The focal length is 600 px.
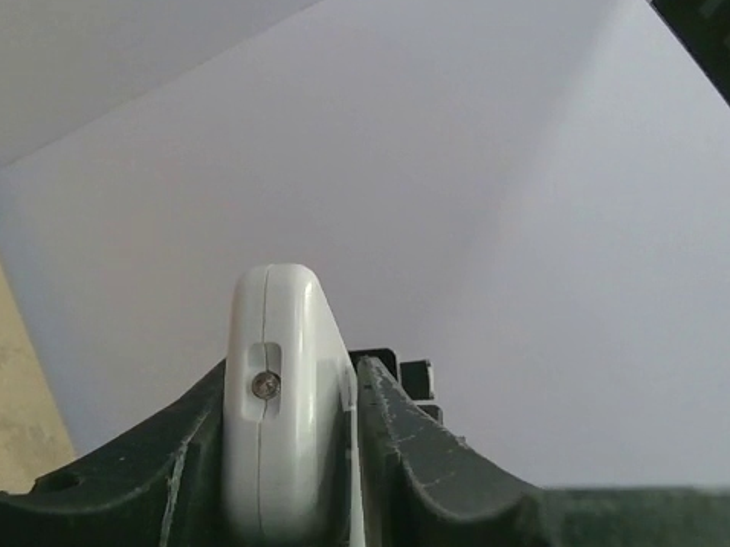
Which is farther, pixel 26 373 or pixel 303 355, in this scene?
pixel 26 373

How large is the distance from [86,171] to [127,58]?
0.167 metres

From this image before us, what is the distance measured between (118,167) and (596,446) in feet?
2.336

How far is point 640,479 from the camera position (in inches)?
27.44

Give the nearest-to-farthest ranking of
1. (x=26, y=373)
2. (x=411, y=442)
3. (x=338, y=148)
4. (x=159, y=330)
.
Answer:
(x=411, y=442) < (x=26, y=373) < (x=159, y=330) < (x=338, y=148)

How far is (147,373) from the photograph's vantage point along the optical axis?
2.431ft

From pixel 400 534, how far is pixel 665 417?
73.4cm

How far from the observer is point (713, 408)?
0.712 metres

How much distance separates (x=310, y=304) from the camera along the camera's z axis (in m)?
0.118

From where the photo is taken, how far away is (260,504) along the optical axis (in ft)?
0.333

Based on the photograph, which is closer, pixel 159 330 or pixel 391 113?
pixel 159 330

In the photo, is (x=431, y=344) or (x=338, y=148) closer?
(x=431, y=344)

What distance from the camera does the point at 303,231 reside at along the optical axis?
777 millimetres

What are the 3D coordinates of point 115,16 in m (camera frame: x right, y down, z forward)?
(-0.293, -0.302, 0.680)

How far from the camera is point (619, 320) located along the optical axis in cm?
73.8

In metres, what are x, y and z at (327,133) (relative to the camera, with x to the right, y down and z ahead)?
(-0.052, -0.190, 0.807)

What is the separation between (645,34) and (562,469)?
588 mm

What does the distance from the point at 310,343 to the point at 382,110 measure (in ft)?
2.415

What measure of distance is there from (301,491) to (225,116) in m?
0.780

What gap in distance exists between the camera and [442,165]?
79.1 centimetres

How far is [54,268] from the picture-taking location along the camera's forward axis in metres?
0.775

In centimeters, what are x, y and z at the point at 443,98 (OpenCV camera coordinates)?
(10.6, -23.7, 81.3)

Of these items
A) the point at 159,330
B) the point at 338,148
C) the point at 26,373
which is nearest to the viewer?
the point at 26,373
